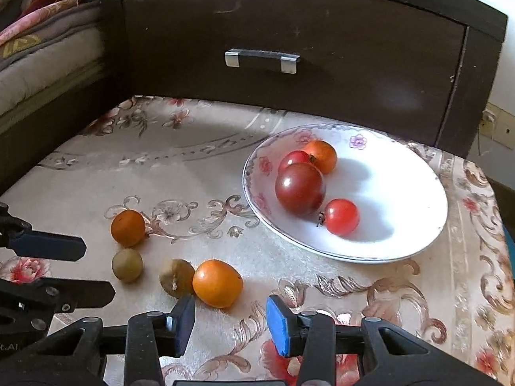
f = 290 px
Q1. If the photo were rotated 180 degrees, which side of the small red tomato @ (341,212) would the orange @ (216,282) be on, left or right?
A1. right

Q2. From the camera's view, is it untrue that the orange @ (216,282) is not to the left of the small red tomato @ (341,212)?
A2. yes

